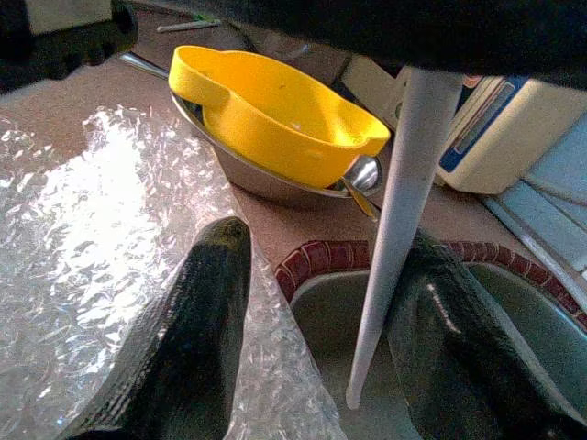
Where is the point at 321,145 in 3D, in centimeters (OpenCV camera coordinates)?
(1.8, -3.9, 20.6)

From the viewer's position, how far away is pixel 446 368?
60mm

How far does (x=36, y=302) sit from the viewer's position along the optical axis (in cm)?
9.7

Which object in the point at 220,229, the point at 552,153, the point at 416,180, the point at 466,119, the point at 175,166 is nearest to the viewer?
the point at 416,180

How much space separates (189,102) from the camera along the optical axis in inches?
8.61

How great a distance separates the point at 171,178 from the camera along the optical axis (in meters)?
0.142

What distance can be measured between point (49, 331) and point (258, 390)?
55 mm

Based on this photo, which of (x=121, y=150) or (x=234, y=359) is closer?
(x=234, y=359)

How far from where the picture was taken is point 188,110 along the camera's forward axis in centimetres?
21.6

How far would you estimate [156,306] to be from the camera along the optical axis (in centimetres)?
6.4

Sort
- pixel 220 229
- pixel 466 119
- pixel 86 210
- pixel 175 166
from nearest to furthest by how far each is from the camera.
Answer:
pixel 220 229 → pixel 86 210 → pixel 175 166 → pixel 466 119

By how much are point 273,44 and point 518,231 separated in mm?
339

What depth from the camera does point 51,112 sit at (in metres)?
0.210

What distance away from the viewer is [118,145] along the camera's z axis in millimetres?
152

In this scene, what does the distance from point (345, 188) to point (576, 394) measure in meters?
0.290

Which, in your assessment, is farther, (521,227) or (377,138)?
(521,227)

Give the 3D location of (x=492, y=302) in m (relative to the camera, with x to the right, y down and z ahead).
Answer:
(0.036, 0.016, 0.065)

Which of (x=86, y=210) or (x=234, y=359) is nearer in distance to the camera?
(x=234, y=359)

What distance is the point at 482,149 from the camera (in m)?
0.331

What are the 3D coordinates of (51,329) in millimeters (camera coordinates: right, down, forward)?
(-60, 29, 93)

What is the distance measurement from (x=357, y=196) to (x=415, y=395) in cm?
17.3

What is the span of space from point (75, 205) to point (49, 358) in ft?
0.180
